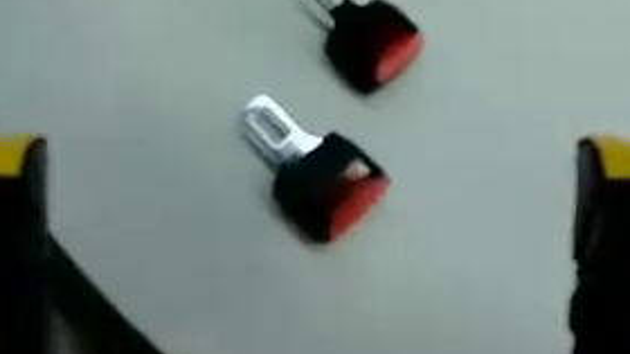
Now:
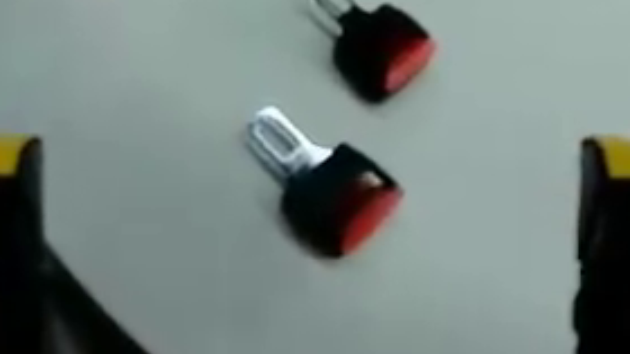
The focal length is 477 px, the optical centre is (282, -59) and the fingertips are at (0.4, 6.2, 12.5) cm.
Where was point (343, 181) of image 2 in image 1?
[332, 169]
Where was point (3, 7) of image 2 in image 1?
out of view
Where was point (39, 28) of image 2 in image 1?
[39, 18]
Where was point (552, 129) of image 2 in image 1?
[544, 129]
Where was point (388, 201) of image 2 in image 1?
[376, 189]
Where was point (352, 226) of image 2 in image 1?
[340, 212]
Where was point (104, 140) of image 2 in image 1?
[104, 130]
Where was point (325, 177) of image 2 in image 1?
[315, 164]
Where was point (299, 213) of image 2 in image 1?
[289, 199]
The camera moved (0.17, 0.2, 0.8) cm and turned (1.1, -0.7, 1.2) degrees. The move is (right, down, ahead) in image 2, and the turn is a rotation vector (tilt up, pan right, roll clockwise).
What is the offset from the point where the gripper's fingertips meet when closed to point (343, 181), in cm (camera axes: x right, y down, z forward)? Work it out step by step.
Same point in image 1: (332, 169)
Lens distortion: too large to triangulate
Estimated depth: about 21.5 cm
Right of the camera: about 3.0 cm
Down from the camera: about 11.9 cm
From the fingertips = (right, down, depth) - fingertips = (3.0, 11.9, 21.5) - (0.4, 6.2, 12.5) = (2.6, 5.7, 9.0) cm
Is that point where the fingertips would close? no
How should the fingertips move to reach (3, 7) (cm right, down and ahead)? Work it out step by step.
Same point in image 1: out of view, so can't triangulate
Estimated depth: about 28.0 cm
Right of the camera: about -18.9 cm
Down from the camera: about 4.5 cm
From the fingertips = (right, down, depth) - fingertips = (-18.9, 4.5, 28.0) - (0.4, 6.2, 12.5) = (-19.3, -1.7, 15.5) cm
Is that point where the fingertips would close? no
